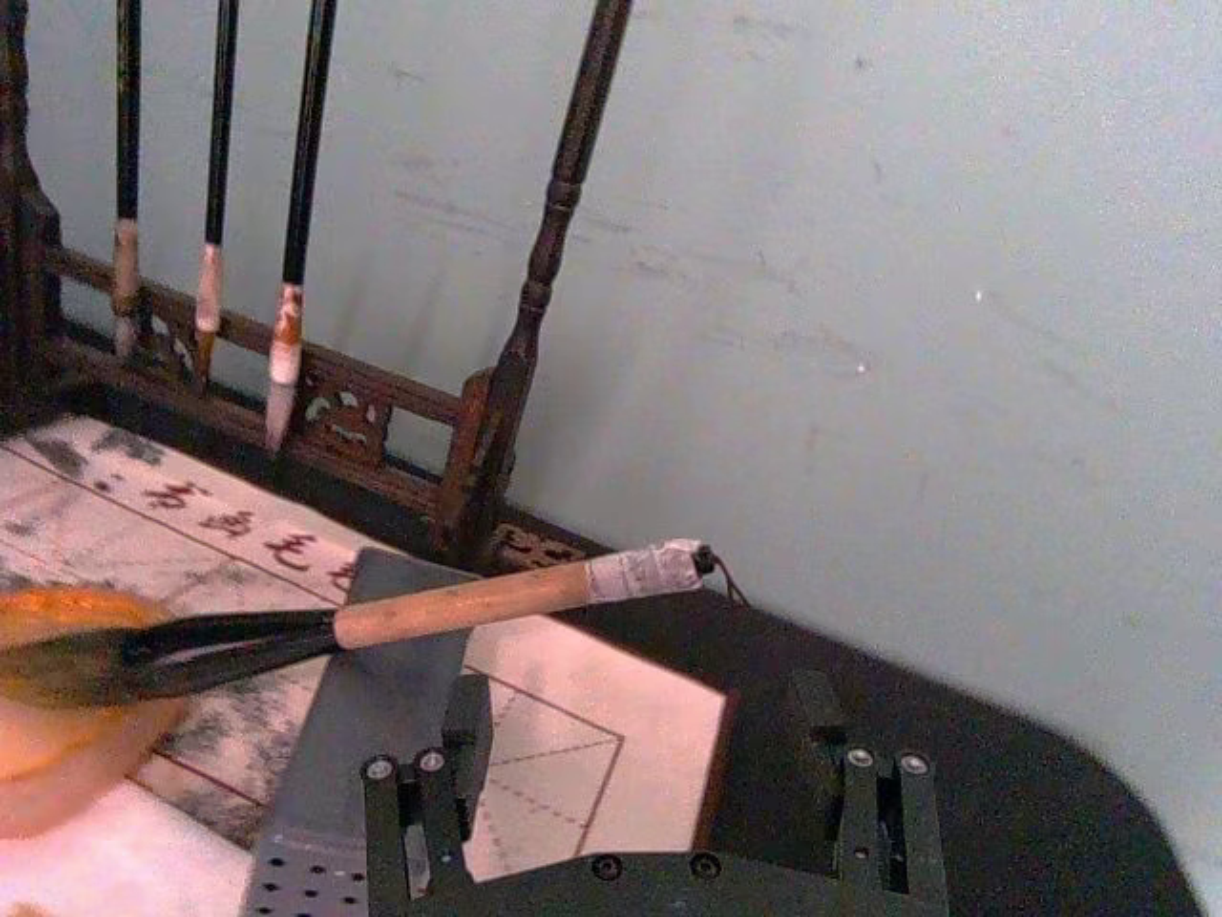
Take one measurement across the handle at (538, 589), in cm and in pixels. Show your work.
Actual size ≈ 11.3 cm
Edges: (335, 625), (700, 561)
Size in pixels = sqrt((700 - 335)^2 + (625 - 561)^2) = 371 px
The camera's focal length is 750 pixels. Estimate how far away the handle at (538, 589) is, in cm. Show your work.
Depth = focal length * actual size / size in pixels = 750 * 11.3 / 371 = 22.8 cm
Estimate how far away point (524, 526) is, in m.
0.456
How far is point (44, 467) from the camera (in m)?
0.378
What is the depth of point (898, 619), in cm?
43.4
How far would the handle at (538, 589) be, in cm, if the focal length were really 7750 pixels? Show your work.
Depth = focal length * actual size / size in pixels = 7750 * 11.3 / 371 = 236.1 cm
